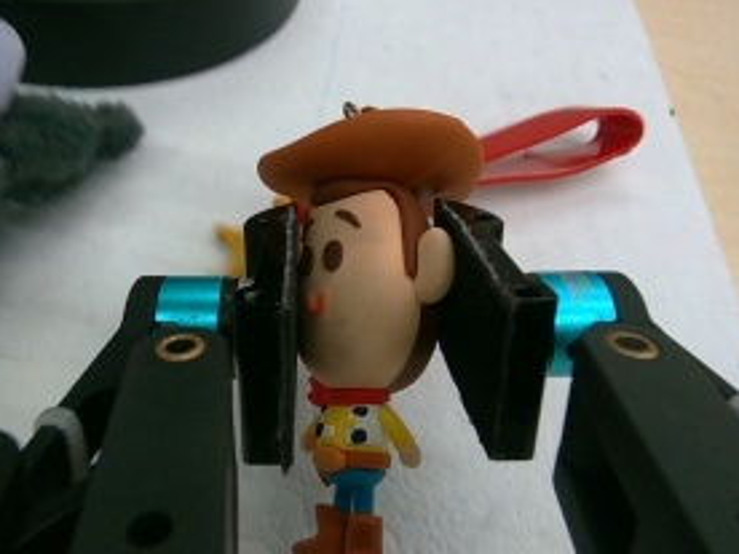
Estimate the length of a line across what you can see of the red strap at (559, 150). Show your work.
Physical size ≈ 2.1 cm
Endpoints: (553, 111), (564, 177)
Apparent size = √((564 − 553)² + (177 − 111)²) = 67 px
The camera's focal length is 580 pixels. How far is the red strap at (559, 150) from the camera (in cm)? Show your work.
Distance = focal length × physical size / apparent size = 580 × 2.1 / 67 = 18.2 cm
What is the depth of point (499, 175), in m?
0.169
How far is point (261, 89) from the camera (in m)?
0.187
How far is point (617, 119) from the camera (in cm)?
17.8
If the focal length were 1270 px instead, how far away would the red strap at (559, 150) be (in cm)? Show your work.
Distance = focal length × physical size / apparent size = 1270 × 2.1 / 67 = 39.8 cm
